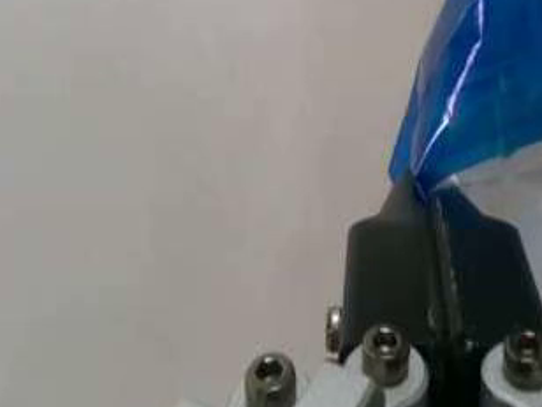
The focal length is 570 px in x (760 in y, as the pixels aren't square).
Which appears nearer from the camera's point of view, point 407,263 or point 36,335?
point 407,263

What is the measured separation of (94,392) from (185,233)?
3.40 inches

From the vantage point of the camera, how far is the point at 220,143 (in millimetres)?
380

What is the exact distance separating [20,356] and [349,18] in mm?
267

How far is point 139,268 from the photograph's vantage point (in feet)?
1.190

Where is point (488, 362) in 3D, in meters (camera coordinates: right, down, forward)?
(0.035, 0.019, 0.087)

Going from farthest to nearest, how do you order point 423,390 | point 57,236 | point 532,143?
1. point 57,236
2. point 532,143
3. point 423,390

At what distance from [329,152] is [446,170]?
0.973ft

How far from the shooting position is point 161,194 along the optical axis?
1.192ft

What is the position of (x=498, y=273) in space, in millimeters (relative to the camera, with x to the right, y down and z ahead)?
(43, 10, 102)

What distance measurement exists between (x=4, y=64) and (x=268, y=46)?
0.503 ft

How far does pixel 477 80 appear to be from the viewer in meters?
0.133

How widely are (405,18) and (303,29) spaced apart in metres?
0.101

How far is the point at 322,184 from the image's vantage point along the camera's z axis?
42.9 centimetres

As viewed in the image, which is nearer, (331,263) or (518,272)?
(518,272)

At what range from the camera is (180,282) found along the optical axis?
37.8 cm

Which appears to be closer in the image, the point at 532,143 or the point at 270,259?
the point at 532,143

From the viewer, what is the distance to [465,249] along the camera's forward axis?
0.109 m

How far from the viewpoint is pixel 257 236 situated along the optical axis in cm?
40.4

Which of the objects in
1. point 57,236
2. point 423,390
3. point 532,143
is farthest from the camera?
point 57,236

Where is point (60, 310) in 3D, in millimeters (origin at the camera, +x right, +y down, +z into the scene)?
(-114, 45, 342)

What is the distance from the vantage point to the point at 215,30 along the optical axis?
368mm
